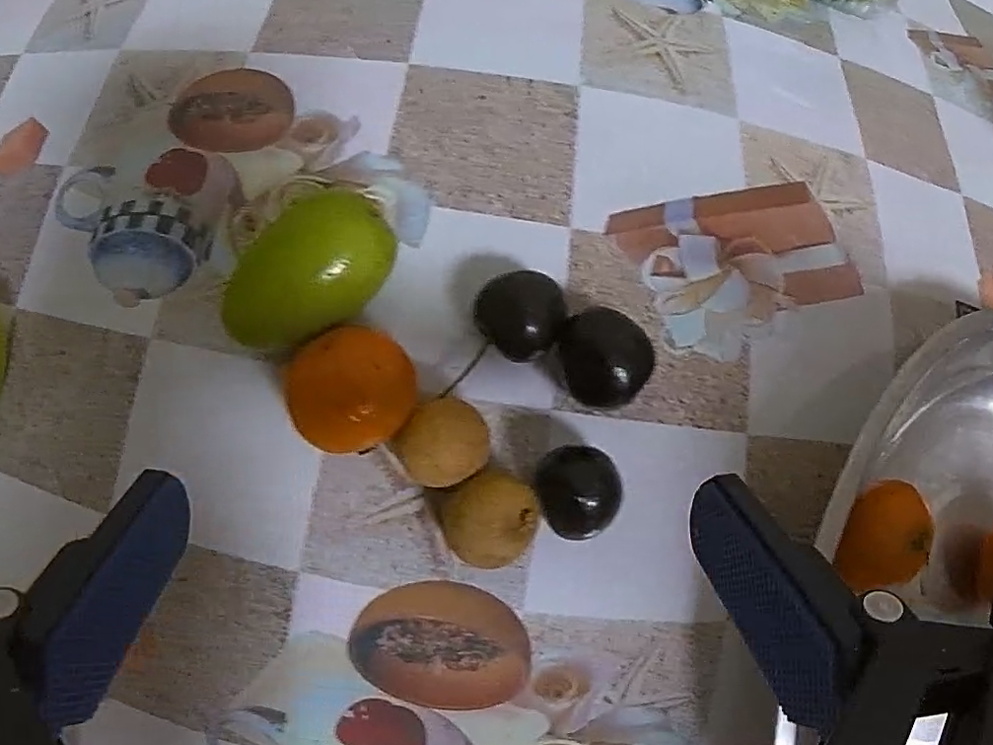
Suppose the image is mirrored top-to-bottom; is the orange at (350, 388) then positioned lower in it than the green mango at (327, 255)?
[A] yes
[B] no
B
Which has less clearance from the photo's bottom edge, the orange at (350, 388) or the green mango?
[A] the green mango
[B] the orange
B
